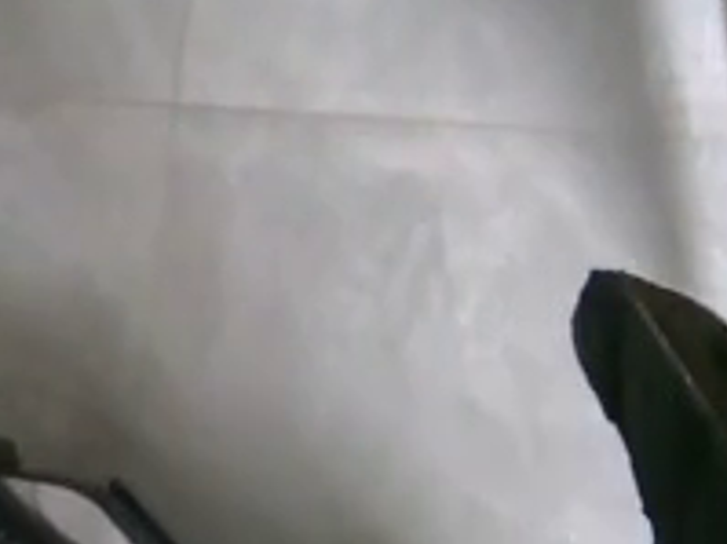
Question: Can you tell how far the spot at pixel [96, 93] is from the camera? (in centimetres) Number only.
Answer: 80.3

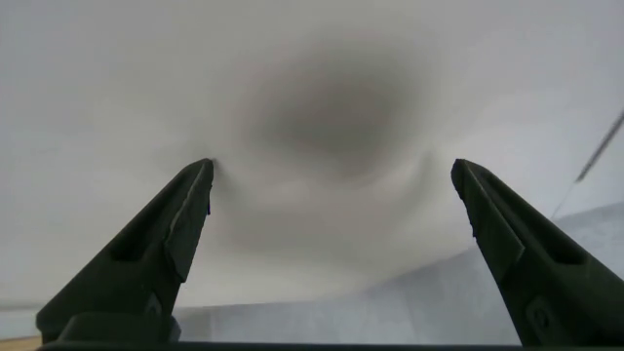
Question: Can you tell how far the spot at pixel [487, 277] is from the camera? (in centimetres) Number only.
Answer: 61.4

